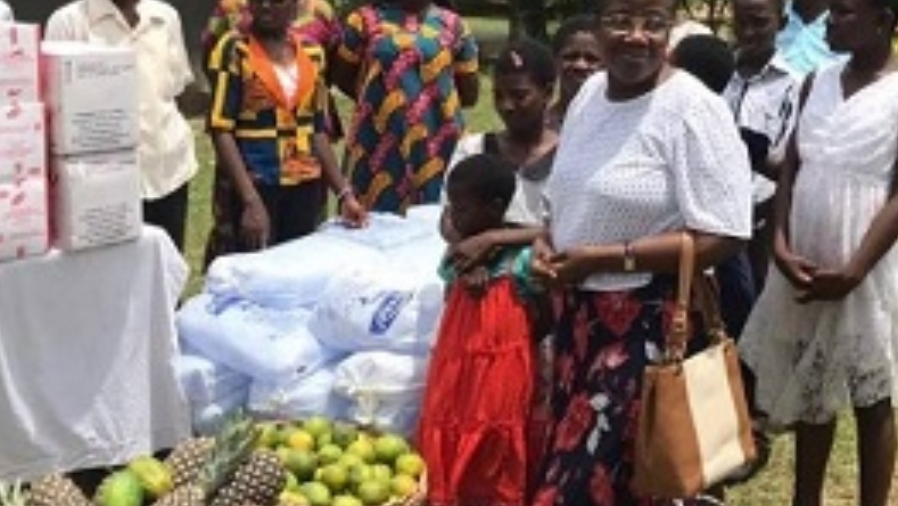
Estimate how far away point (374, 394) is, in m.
3.746
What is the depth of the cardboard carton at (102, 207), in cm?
405.5
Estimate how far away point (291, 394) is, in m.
3.797
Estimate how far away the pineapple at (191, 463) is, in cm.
301.7
